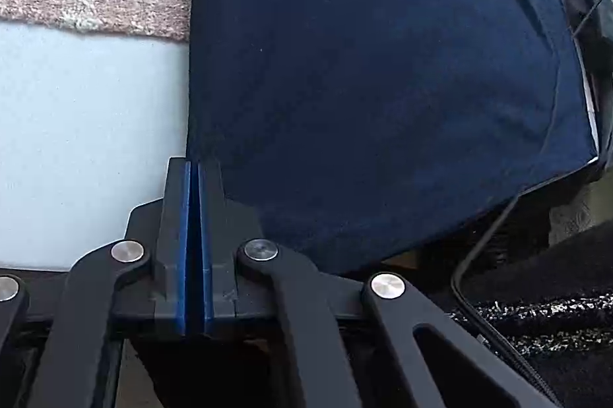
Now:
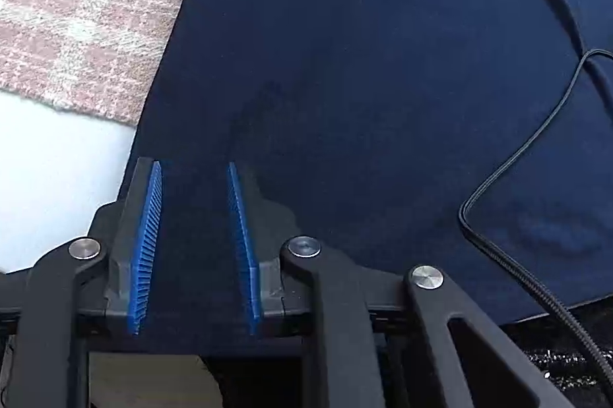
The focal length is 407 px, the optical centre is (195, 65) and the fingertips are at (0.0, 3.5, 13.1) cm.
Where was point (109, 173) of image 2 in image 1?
[164, 103]
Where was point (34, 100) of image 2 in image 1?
[48, 26]
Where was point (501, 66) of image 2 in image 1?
out of view
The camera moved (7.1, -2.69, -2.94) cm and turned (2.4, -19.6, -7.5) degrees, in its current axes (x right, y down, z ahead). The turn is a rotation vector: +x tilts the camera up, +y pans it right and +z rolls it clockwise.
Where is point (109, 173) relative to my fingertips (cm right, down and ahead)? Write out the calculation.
Same point in image 1: (164, 103)
Lens distortion: small
With the camera's turn undone = (164, 103) rotated by (-2.4, 19.6, 7.5) degrees = (300, 127)
Disparity in x = 300 - 109 = 191 px
Pixels from centre = 300 - 195 = 105 px
Depth = (focal length · move right - pixels from centre · move ahead) / disparity = (407 · 7.1 - 105 · (-2.94)) / 191 = (2889.7 - (-308.7)) / 191 = 3198.4 / 191 = 16.7 cm
Right of the camera ≈ -3.7 cm
Down from the camera ≈ 4.7 cm
Offset = (right, down, depth) - fingertips = (-3.7, 4.7, 16.7) - (0.0, 3.5, 13.1) = (-3.7, 1.2, 3.6) cm
Between the fingers? no
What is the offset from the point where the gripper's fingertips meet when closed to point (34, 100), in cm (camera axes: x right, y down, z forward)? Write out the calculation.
Same point in image 1: (48, 26)
Lens distortion: small
With the camera's turn undone = (48, 26) rotated by (-2.4, 19.6, 7.5) degrees = (198, 36)
Disparity in x = 198 - 34 = 164 px
Pixels from centre = 198 - 195 = 3 px
Depth = (focal length · move right - pixels from centre · move ahead) / disparity = (407 · 7.1 - 3 · (-2.94)) / 164 = (2889.7 - (-8.82)) / 164 = 2898.52 / 164 = 17.7 cm
Right of the camera ≈ -7.4 cm
Down from the camera ≈ 1.6 cm
Offset = (right, down, depth) - fingertips = (-7.4, 1.6, 17.7) - (0.0, 3.5, 13.1) = (-7.4, -1.9, 4.6) cm
Between the fingers? no
